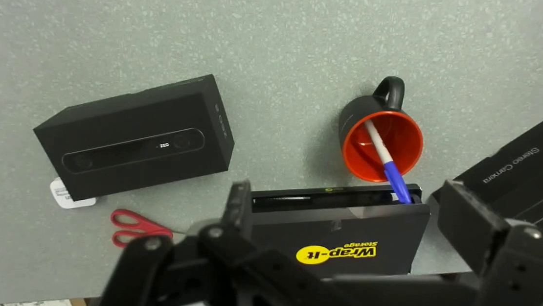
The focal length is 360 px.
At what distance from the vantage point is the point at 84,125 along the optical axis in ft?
1.316

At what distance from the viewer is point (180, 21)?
0.423m

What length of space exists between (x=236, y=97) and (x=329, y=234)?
0.224m

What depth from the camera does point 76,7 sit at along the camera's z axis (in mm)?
417

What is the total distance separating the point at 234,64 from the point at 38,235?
0.424m

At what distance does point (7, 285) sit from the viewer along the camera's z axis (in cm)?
62.8

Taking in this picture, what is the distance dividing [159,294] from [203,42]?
0.381m

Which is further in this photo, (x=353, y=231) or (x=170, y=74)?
(x=353, y=231)

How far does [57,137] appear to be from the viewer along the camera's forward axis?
408mm

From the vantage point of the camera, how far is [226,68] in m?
0.447

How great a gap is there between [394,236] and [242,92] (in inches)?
11.24

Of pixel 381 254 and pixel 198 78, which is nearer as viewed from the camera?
pixel 198 78

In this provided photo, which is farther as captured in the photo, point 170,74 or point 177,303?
point 170,74

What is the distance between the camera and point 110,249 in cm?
58.7

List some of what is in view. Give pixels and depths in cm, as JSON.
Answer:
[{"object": "pen", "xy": [390, 167], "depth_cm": 40.8}]

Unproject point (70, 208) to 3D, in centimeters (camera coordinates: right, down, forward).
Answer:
(-30.6, 8.4, 55.0)

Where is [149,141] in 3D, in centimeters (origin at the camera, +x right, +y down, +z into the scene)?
(-13.8, -1.3, 41.0)

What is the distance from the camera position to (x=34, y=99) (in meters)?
0.470
